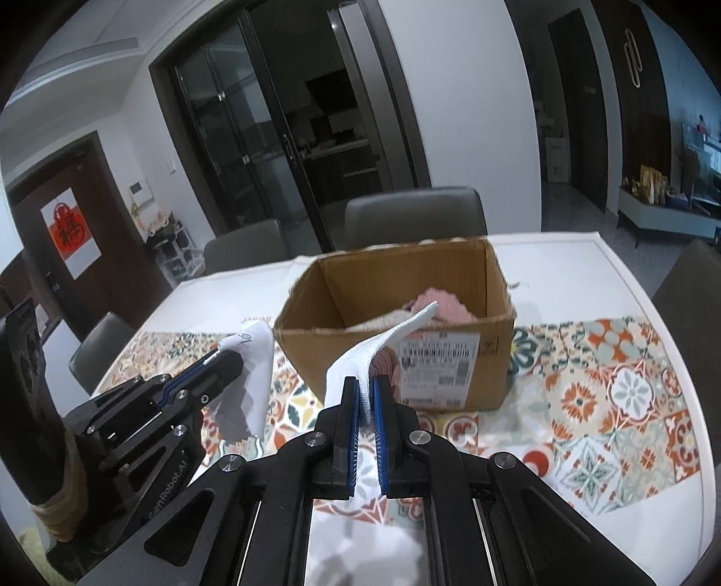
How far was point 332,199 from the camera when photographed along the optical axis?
11.390 ft

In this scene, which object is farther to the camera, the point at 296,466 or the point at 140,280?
the point at 140,280

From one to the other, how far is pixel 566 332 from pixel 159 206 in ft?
8.723

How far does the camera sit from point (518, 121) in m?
0.938

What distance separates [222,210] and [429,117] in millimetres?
1575

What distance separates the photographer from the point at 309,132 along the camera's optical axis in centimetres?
320.0

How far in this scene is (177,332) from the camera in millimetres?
669

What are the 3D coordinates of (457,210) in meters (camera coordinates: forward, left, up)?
(0.612, -0.222, 0.241)

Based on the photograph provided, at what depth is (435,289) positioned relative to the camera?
367 millimetres

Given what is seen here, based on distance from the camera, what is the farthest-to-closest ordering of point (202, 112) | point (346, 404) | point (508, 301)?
point (202, 112), point (508, 301), point (346, 404)

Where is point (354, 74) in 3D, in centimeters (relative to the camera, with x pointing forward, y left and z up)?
(115.0, 5.6, 133.5)

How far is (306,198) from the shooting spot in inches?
63.27

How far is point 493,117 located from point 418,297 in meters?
1.186

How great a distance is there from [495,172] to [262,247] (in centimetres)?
114.1

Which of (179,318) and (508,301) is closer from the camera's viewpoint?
(508,301)

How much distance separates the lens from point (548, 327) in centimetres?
35.6

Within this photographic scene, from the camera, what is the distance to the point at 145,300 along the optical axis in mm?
1722

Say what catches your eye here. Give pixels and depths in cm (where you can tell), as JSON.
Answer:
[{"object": "folded white tissue", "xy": [387, 342]}, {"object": "tablecloth", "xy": [607, 405]}, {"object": "open cardboard box", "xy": [450, 360], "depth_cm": 24.2}]
